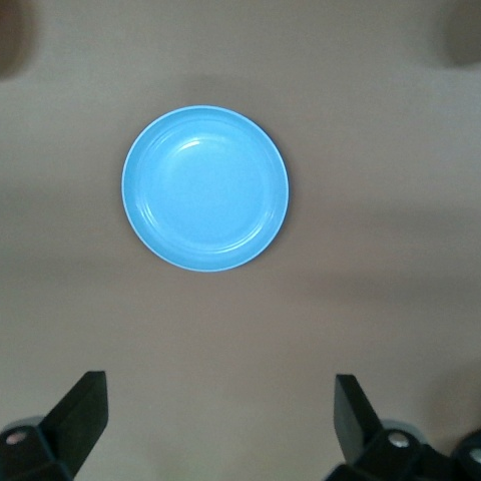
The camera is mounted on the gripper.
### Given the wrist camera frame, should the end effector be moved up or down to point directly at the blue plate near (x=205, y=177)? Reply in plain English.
Going by the hand-eye camera, the hand must shift toward the blue plate up.

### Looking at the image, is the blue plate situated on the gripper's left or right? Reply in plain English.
With the gripper as reference, the blue plate sits to the left.

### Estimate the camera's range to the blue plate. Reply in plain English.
Looking through the camera, the blue plate is about 47.3 cm away.

